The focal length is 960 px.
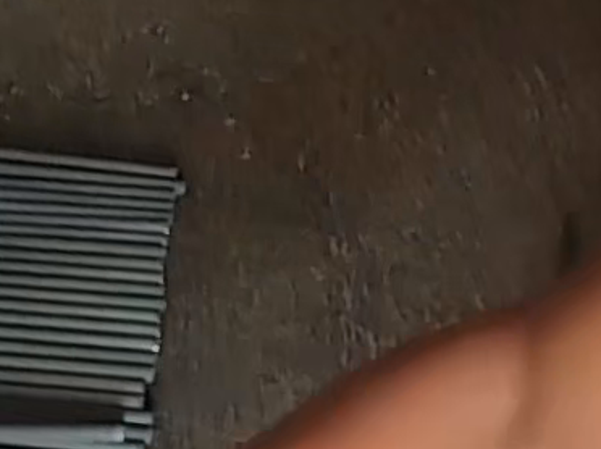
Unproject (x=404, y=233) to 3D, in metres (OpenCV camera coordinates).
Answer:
(0.085, 0.007, 0.780)

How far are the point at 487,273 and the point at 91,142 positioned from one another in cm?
35.6

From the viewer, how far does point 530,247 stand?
0.773m

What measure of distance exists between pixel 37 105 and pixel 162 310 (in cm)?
26.6

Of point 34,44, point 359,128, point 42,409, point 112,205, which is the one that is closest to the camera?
point 42,409

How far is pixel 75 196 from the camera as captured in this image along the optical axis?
2.612ft

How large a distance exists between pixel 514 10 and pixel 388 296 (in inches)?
15.81

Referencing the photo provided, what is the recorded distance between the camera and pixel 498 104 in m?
0.877

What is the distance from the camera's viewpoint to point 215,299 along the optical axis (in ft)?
2.426

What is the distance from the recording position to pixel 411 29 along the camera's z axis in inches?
38.07

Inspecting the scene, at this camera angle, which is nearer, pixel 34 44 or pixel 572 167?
pixel 572 167

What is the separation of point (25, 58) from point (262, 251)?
0.340 m

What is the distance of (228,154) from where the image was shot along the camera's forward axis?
839 millimetres

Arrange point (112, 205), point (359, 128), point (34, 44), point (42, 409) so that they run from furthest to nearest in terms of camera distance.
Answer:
point (34, 44) → point (359, 128) → point (112, 205) → point (42, 409)

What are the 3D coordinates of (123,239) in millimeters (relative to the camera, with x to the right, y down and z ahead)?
(-140, 12, 765)

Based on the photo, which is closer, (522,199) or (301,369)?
(301,369)

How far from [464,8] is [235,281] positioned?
0.422 metres

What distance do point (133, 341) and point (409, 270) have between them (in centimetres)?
22.1

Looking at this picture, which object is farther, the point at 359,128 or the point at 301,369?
the point at 359,128

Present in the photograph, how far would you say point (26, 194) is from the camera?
2.629 feet

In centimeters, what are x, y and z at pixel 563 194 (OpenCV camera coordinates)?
(22.6, -2.6, 81.6)

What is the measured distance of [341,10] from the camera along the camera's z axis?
3.206ft

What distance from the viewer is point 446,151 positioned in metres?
0.839
